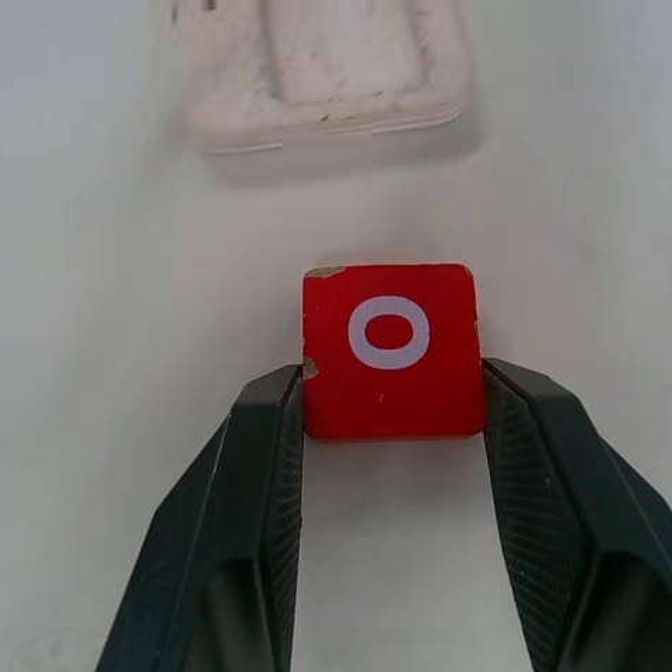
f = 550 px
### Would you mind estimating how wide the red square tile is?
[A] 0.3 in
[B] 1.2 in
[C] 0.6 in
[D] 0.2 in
[B] 1.2 in

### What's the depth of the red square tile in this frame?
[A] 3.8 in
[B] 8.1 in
[A] 3.8 in

